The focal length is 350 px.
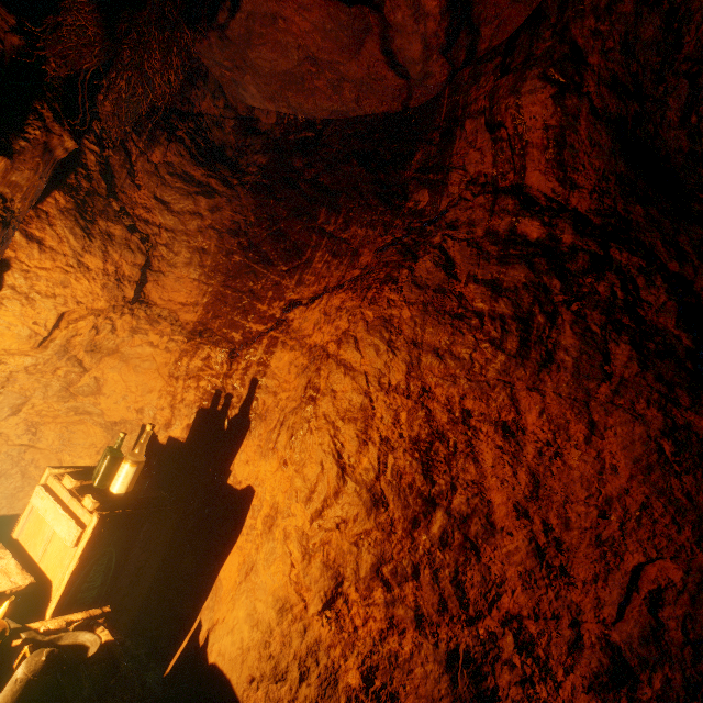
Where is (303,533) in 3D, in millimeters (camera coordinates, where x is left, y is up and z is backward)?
(287, -1091, -2109)

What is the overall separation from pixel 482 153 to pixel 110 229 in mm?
2883

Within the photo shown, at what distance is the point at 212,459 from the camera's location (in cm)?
292

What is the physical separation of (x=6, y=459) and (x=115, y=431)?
772 millimetres

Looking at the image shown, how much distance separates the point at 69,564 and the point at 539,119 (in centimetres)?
352

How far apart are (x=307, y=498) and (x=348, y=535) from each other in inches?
13.1

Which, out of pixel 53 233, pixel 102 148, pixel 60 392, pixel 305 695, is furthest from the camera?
pixel 60 392

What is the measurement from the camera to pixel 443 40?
90.4 inches

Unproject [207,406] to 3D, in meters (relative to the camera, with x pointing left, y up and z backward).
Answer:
(1.25, -0.48, -3.03)

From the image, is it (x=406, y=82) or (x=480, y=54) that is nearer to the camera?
(x=480, y=54)

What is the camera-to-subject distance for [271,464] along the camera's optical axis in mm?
2545

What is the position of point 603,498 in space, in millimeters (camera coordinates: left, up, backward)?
(-1305, -759, -1819)

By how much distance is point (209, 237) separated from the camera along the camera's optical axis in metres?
3.30

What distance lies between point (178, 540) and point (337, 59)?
3.98 metres

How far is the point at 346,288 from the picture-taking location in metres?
2.71

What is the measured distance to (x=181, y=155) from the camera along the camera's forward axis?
3295 mm

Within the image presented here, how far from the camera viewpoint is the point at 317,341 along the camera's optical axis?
2643 millimetres

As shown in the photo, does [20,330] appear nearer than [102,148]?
Yes

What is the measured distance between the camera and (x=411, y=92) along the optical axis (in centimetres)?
276

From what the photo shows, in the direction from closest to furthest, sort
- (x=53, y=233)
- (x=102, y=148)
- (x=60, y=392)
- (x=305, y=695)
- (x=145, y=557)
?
(x=305, y=695), (x=145, y=557), (x=53, y=233), (x=102, y=148), (x=60, y=392)

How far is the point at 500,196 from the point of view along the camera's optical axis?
2225 millimetres

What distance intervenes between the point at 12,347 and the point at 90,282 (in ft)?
2.29

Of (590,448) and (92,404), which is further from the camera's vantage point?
(92,404)
